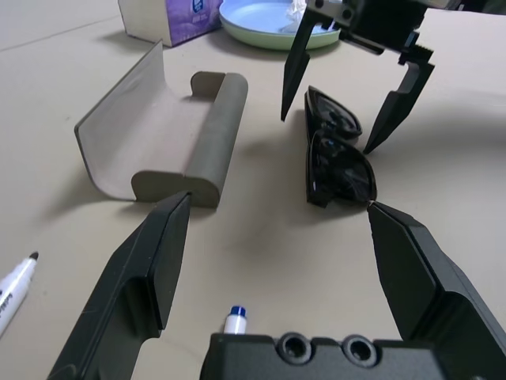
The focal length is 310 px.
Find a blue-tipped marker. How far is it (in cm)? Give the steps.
Position in the image: (235, 317)
Endpoints: (225, 319), (246, 319)
Size in the image = 246 - 225 = 21 px
Physical size ~ 1.0 cm
Distance from the camera = focal length * physical size / size in the image = 310 * 1.0 / 21 = 14.8 cm
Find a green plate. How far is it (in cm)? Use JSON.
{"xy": [269, 36], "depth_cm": 38.7}
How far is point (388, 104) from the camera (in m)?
0.24
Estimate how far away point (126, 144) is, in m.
0.25
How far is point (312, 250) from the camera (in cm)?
19.1
